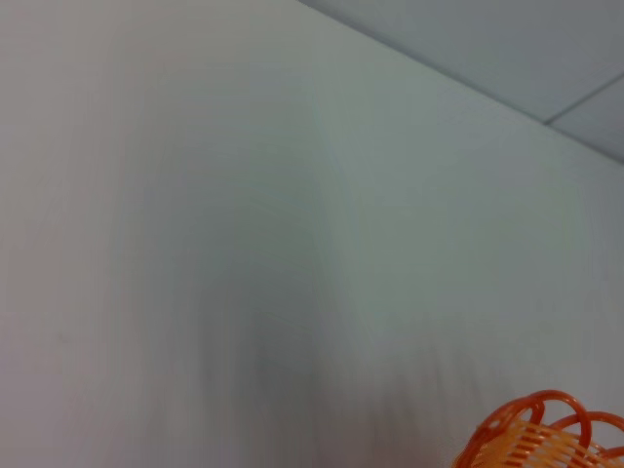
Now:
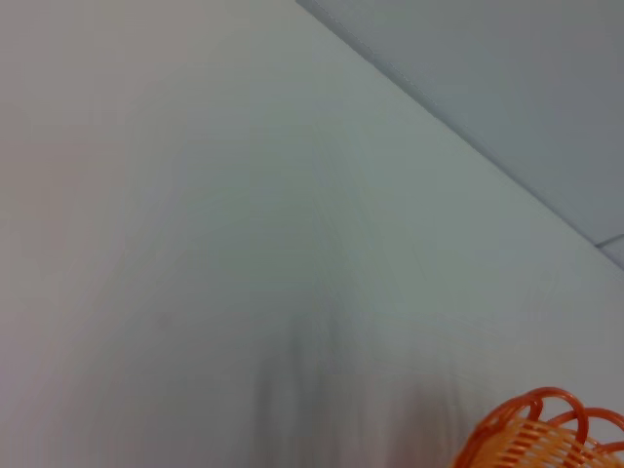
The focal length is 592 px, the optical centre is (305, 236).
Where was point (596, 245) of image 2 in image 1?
[545, 122]
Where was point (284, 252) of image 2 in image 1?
[191, 234]
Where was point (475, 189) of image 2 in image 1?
[404, 101]
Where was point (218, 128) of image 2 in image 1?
[100, 119]
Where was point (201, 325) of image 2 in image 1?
[108, 335]
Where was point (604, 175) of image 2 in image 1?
[539, 55]
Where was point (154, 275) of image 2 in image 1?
[50, 300]
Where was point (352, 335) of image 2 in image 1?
[274, 298]
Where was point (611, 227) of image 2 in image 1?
[556, 104]
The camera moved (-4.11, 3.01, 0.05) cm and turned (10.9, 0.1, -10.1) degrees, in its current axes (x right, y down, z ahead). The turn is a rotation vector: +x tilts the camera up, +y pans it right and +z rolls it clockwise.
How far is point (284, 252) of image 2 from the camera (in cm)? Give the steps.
Match in image 1: (191, 234)
Lens distortion: small
With the camera's turn undone = (191, 234) rotated by (-10.9, -0.1, 10.1) degrees = (180, 327)
Disparity in x = 180 - 284 = -104 px
Pixels from centre = 180 - 305 = -125 px
Depth = (focal length * move right - pixels from centre * move ahead) / disparity = (592 * (-4.11) - (-125) * 0.05) / (-104) = (-2433.12 - (-6.25)) / (-104) = -2426.87 / (-104) = 23.3 cm
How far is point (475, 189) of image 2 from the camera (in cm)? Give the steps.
Match in image 1: (404, 101)
Lens distortion: small
With the camera's turn undone = (404, 101) rotated by (-10.9, -0.1, 10.1) degrees = (413, 234)
Disparity in x = 413 - 475 = -62 px
Pixels from centre = 413 - 305 = 108 px
Depth = (focal length * move right - pixels from centre * move ahead) / disparity = (592 * (-4.11) - 108 * 0.05) / (-62) = (-2433.12 - 5.4) / (-62) = -2438.52 / (-62) = 39.3 cm
